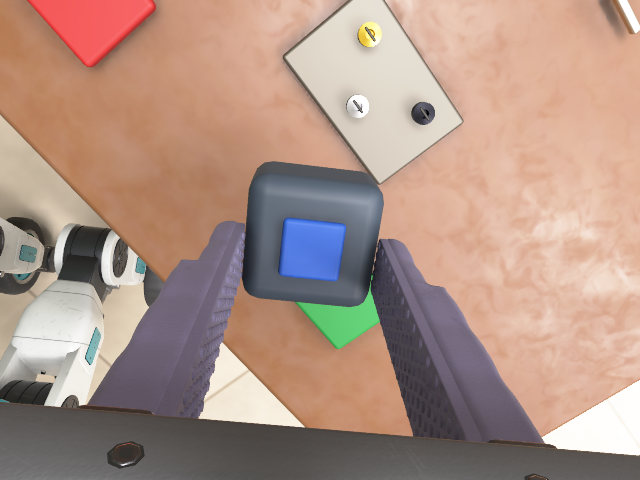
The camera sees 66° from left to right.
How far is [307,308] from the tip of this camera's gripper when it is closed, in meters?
0.42

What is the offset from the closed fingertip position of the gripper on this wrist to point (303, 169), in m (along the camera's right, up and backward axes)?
(-0.002, 0.037, 0.000)

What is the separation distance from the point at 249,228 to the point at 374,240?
5.1cm

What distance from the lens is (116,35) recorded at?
1.683 ft

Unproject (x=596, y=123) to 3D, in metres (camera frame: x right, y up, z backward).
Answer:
(0.319, 0.135, -0.573)

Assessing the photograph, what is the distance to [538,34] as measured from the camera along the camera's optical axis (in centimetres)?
53.9

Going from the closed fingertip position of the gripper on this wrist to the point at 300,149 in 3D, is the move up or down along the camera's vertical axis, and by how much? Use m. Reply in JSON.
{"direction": "up", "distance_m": 0.112}

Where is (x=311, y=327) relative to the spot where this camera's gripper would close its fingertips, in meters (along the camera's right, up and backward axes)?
(-0.007, -0.108, -0.444)

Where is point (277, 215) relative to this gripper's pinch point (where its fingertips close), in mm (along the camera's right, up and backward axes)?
(-12, 17, 14)

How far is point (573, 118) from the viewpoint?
57.0 cm

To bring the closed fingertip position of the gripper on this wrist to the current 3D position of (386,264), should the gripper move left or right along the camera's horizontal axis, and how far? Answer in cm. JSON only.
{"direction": "right", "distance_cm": 2.9}

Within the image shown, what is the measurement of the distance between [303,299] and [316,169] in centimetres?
5.5

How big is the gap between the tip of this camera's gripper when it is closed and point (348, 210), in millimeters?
28

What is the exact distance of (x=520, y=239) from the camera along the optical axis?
24.33 inches

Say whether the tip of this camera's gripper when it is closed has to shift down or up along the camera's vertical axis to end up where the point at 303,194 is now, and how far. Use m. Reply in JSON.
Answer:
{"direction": "up", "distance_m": 0.025}

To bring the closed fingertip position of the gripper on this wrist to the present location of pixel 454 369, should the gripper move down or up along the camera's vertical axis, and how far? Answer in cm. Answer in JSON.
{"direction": "down", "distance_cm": 2.3}

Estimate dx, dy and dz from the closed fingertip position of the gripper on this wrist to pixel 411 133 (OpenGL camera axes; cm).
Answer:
(10.7, 12.7, -34.9)

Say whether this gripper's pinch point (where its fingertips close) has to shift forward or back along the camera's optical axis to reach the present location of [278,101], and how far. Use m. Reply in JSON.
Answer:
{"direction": "forward", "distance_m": 0.348}

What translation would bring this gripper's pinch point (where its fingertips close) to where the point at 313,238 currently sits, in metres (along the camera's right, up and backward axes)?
(0.002, 0.008, 0.015)
